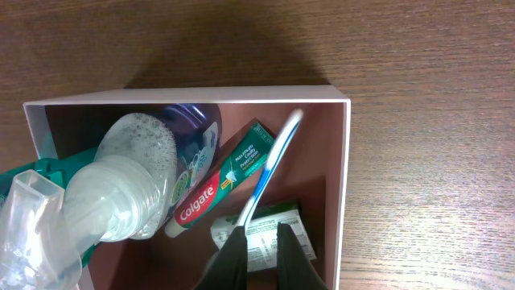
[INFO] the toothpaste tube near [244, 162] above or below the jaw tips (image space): Above.
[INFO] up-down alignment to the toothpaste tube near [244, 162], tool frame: Down: 3.8 cm.
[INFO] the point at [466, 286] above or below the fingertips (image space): Below.
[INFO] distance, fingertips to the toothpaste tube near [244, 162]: 13.5 cm.
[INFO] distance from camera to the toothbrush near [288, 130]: 22.4 cm.
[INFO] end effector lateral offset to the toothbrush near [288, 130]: Right: 2.8 cm.
